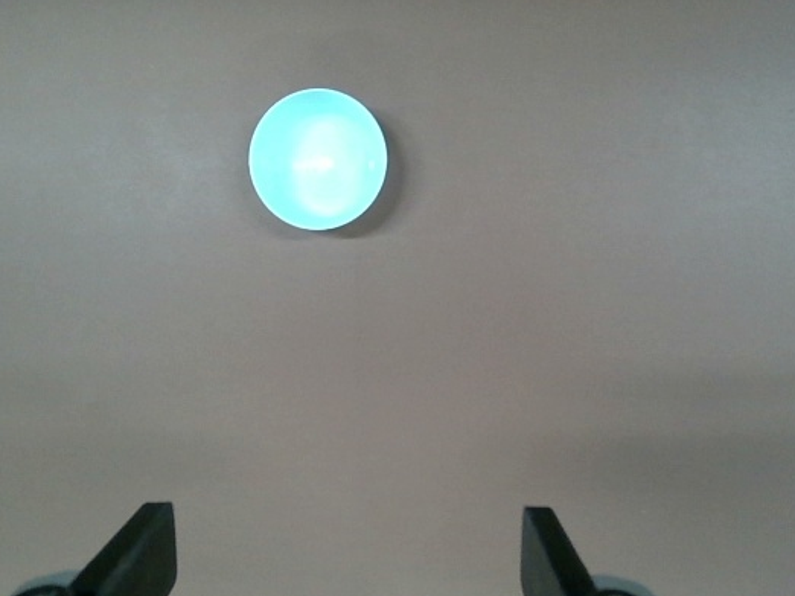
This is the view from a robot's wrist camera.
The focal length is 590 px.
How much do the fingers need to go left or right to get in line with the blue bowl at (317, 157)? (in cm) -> 5.6 centimetres to the left
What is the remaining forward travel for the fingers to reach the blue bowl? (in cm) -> 40.3 centimetres
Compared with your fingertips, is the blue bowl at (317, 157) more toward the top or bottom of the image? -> top
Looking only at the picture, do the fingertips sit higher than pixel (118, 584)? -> yes
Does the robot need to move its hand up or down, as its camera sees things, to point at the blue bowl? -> up
